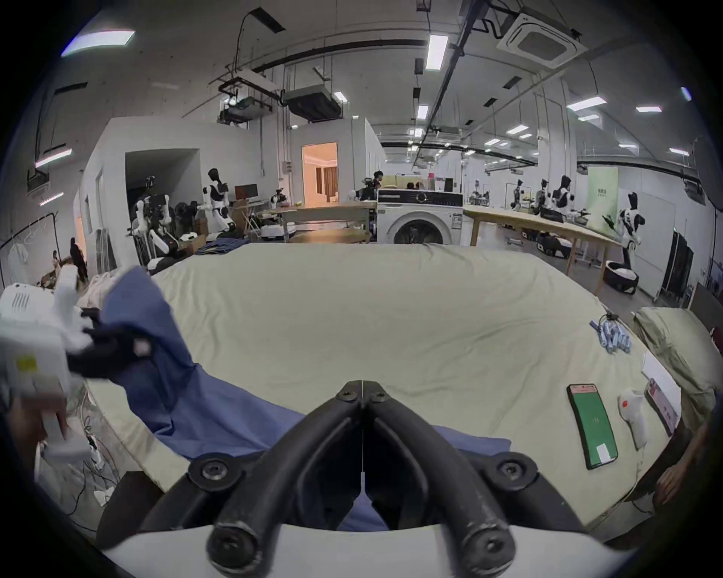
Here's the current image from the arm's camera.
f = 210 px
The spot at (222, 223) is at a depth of 323 centimeters.
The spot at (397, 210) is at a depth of 136 centimeters.
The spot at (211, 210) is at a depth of 310 centimeters.
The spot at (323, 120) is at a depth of 506 centimeters.
